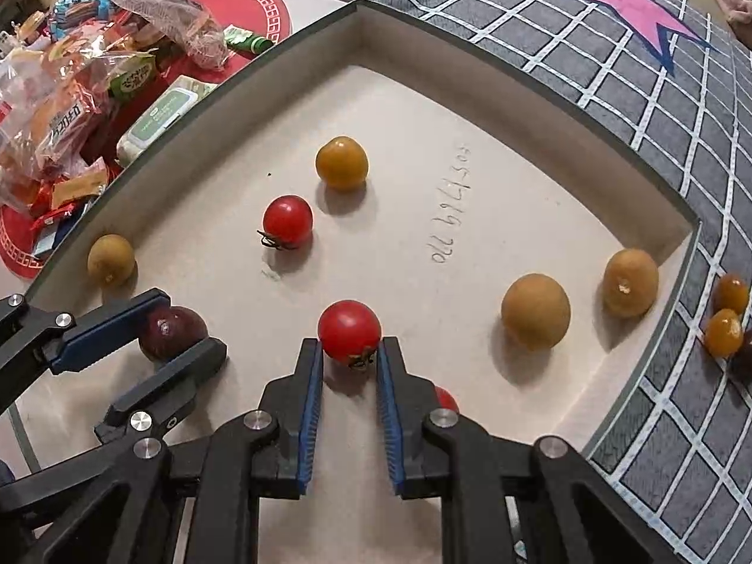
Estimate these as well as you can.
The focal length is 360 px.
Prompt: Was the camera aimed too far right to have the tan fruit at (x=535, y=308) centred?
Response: no

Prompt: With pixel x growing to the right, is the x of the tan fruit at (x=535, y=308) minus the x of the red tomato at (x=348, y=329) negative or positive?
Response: positive

